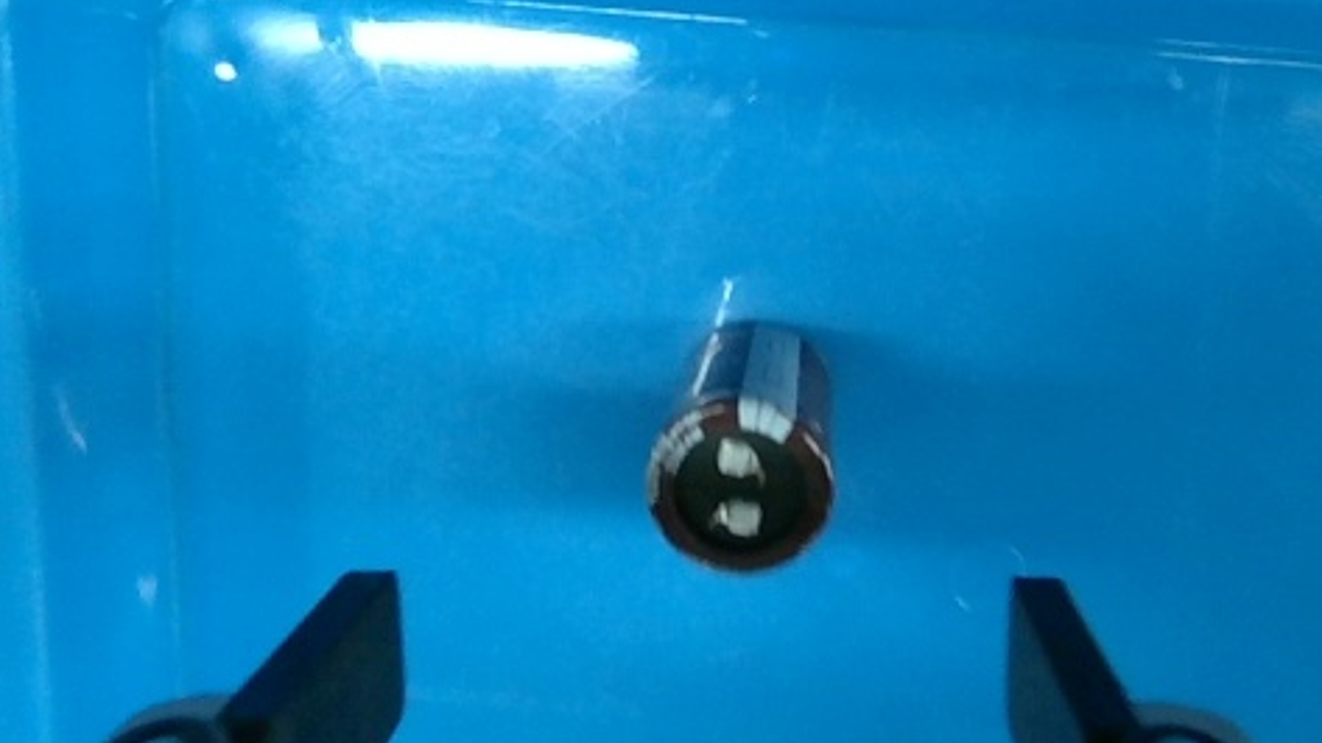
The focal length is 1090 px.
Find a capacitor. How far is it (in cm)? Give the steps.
Position in the image: (742, 487)
Edge pixels: (655, 445), (828, 445)
Size in pixels = 828 - 655 = 173 px
True size ≈ 2.8 cm
Depth = focal length × true size / size in pixels = 1090 × 2.8 / 173 = 17.6 cm
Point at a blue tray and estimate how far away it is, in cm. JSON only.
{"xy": [1206, 241], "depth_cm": 20.9}
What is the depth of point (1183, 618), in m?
0.225
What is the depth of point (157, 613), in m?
0.228
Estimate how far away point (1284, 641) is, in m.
0.225
